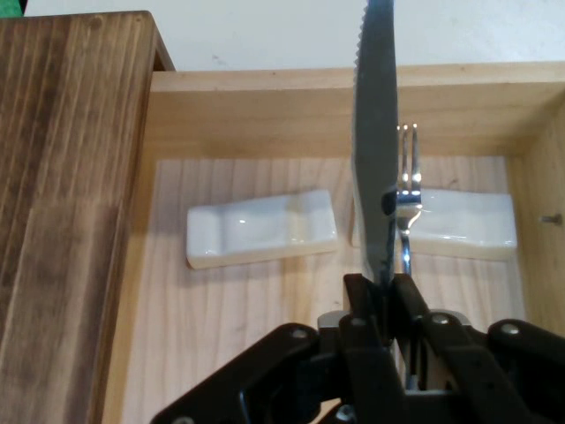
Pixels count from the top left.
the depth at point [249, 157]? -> 40.9 centimetres
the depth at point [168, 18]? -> 51.3 centimetres
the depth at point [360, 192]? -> 15.9 centimetres
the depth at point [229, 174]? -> 40.8 centimetres
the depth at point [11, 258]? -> 27.6 centimetres
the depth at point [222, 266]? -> 37.6 centimetres
